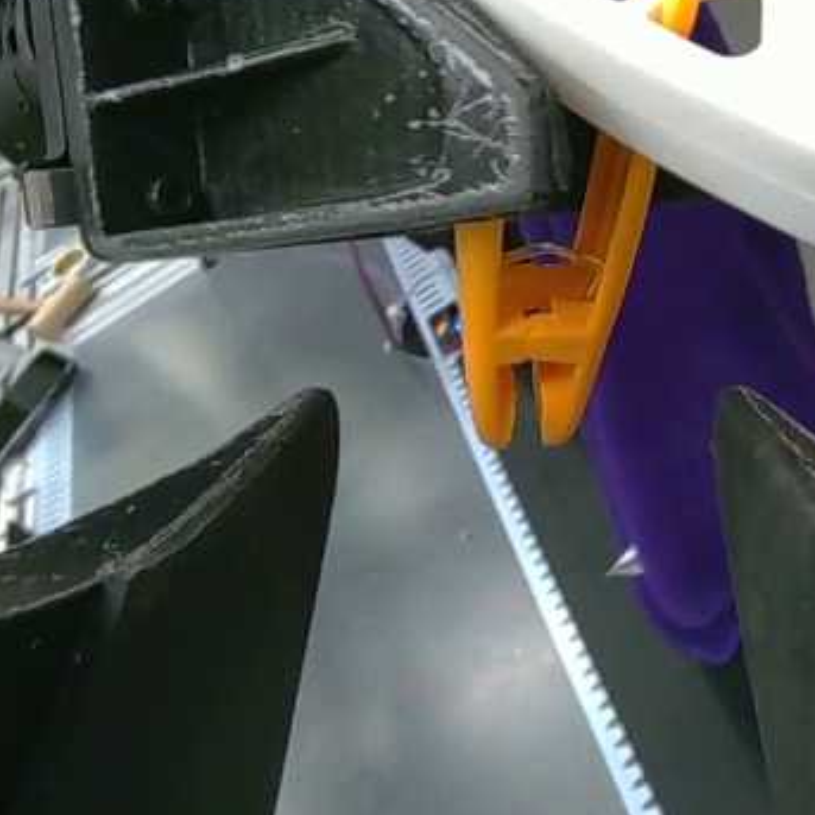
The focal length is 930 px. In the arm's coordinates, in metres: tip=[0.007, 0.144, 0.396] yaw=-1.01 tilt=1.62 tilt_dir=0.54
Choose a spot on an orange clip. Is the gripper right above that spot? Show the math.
Orange clip: pixel (545, 317)
Where the gripper would land: (525, 402)
Error right in the picture ≈ 0.010 m
Error up in the picture ≈ 0.002 m
Picture right, in the arm's axes = (cos(yaw), sin(yaw)) = (cos(-1.01), sin(-1.01)) = (0.532, -0.847)
Picture up, in the arm's axes = (-sin(yaw), cos(yaw)) = (0.847, 0.532)
Move = error right × picture right + error up × picture up = 0.010 × (0.532, -0.847) + 0.002 × (0.847, 0.532) = (0.007, -0.007) m
Goal = tip + move = (0.007, 0.144) + (0.007, -0.007) = (0.014, 0.137) m
Length of the move = √(0.007² + (-0.007)²) = 0.010 m
Lined up (within 0.02 m)? 0.010 < 0.02, so yes
